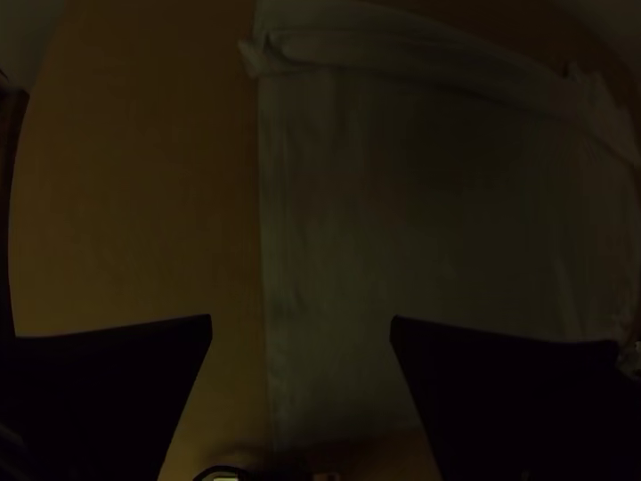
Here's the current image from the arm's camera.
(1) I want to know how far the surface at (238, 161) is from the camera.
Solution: ~22.5 centimeters
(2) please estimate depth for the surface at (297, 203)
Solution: ~22.9 centimeters
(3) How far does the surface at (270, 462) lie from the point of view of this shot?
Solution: ~21.1 centimeters
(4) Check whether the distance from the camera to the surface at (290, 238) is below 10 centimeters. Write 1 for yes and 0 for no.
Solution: 0
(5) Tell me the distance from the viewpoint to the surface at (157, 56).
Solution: ~22.0 centimeters
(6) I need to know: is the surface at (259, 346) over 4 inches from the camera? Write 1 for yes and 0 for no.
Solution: 1
